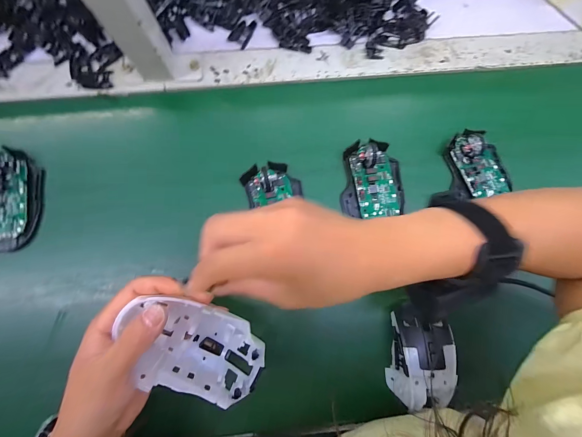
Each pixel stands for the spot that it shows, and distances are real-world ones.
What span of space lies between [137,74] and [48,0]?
15.3 cm

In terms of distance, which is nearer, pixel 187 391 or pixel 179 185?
pixel 187 391

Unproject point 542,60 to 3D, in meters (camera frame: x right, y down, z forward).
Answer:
(0.341, -0.213, 0.352)

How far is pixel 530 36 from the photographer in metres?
0.36

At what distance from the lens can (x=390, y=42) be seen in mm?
346

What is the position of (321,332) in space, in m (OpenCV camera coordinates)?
(0.037, 0.137, 0.314)

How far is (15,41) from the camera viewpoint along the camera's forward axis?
1.079ft

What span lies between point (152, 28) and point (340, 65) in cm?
22.0

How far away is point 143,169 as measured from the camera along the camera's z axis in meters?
0.41

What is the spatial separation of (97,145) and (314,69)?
0.29 meters

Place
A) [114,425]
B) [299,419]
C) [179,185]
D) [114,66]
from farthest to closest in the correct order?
1. [179,185]
2. [114,66]
3. [299,419]
4. [114,425]

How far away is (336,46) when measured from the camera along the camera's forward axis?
348mm

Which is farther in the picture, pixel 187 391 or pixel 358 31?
pixel 358 31

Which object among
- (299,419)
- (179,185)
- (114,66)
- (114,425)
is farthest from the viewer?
(179,185)

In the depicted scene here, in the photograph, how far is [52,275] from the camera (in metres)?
0.29

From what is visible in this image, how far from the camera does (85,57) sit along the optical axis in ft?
1.08

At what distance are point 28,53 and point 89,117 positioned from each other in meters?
0.12

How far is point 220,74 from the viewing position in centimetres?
33.6

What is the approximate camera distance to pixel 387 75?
345mm

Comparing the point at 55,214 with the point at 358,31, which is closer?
the point at 55,214

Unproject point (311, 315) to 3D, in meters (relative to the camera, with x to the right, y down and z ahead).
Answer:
(0.025, 0.117, 0.315)

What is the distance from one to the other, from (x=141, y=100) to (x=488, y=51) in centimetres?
47.6

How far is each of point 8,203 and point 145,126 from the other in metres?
0.18
